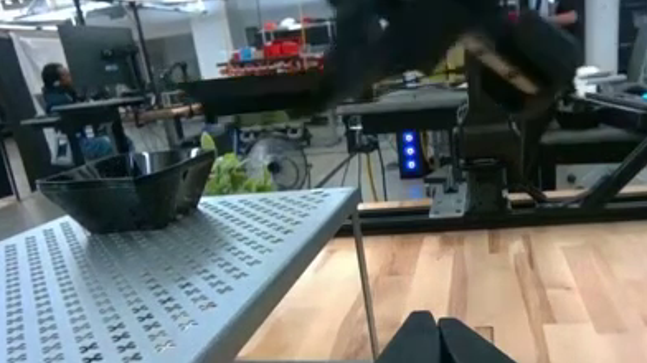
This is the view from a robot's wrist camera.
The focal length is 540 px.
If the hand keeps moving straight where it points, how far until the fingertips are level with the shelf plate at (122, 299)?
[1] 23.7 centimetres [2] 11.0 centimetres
2

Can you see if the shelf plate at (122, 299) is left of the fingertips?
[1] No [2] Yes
2

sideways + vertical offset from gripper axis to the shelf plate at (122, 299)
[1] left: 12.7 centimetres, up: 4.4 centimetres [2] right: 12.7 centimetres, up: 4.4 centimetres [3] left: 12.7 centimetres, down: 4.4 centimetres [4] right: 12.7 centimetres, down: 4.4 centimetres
3

